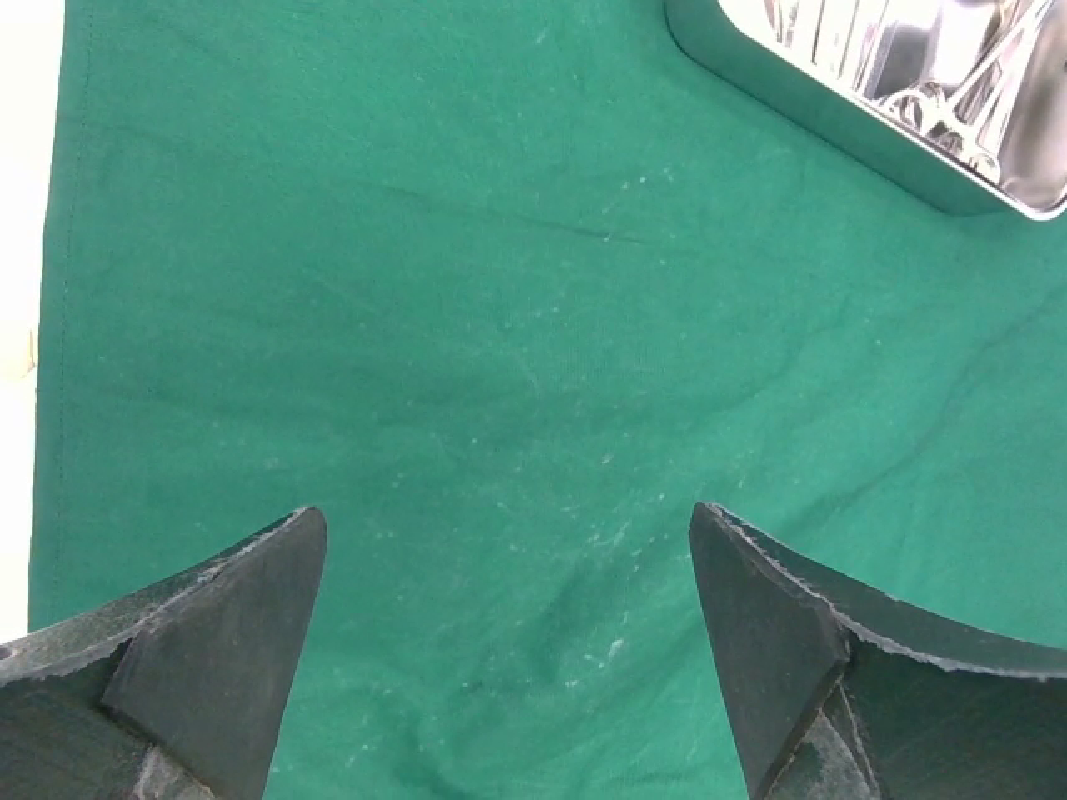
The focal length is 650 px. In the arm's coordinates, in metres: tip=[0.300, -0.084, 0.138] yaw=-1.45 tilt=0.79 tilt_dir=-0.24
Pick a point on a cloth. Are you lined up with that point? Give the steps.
Cloth: at (472, 279)
Spot straight below the gripper: (414, 431)
Gap right in the picture ≈ 0.025 m
Gap up in the picture ≈ 0.062 m
Picture right, in the arm's axes = (cos(yaw), sin(yaw)) = (cos(-1.45), sin(-1.45)) = (0.121, -0.993)
Picture up, in the arm's axes = (-sin(yaw), cos(yaw)) = (0.993, 0.121)
Move = gap right · picture right + gap up · picture up = 0.025 · (0.121, -0.993) + 0.062 · (0.993, 0.121) = (0.065, -0.017) m
Goal = tip + move = (0.300, -0.084) + (0.065, -0.017) = (0.365, -0.101) m
Length of the move = √(0.065² + (-0.017)²) = 0.067 m
Lined up (within 0.02 m)? 0.067 ≥ 0.02, so no
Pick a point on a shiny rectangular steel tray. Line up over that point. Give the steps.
Shiny rectangular steel tray: at (942, 92)
Spot straight below the gripper: (414, 431)
Gap right in the picture ≈ 0.284 m
Gap up in the picture ≈ 0.170 m
Picture right, in the arm's axes = (cos(yaw), sin(yaw)) = (cos(-1.45), sin(-1.45)) = (0.121, -0.993)
Picture up, in the arm's axes = (-sin(yaw), cos(yaw)) = (0.993, 0.121)
Move = gap right · picture right + gap up · picture up = 0.284 · (0.121, -0.993) + 0.170 · (0.993, 0.121) = (0.203, -0.261) m
Goal = tip + move = (0.300, -0.084) + (0.203, -0.261) = (0.503, -0.345) m
Length of the move = √(0.203² + (-0.261)²) = 0.331 m
Lined up before moving (within 0.02 m)? 0.331 ≥ 0.02, so no
